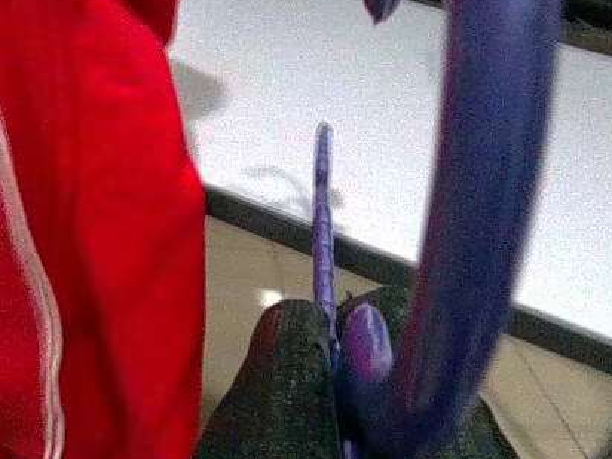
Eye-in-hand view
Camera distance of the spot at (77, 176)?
264 millimetres.
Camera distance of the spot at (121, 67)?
266 millimetres.
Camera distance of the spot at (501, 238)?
62 millimetres.
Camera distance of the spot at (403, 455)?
62 millimetres.
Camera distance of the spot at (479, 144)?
61 millimetres.
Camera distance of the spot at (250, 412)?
65 millimetres.
